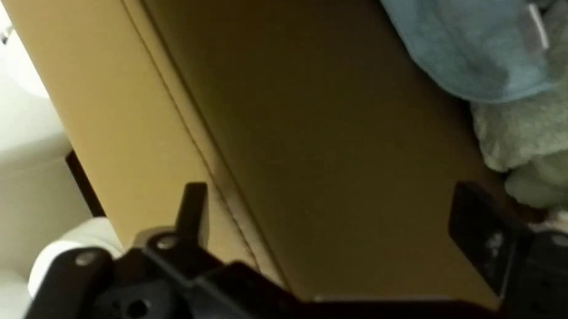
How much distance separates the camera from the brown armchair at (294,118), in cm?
It's about 19 cm away.
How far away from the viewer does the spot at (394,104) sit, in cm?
The spot at (394,104) sits about 26 cm away.
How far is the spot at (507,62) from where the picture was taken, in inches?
Roughly 10 in.
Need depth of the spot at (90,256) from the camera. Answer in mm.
I'd estimate 105 mm.
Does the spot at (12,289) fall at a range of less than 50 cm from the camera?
no
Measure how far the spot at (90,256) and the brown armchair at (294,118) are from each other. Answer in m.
Somewhere around 0.11 m.
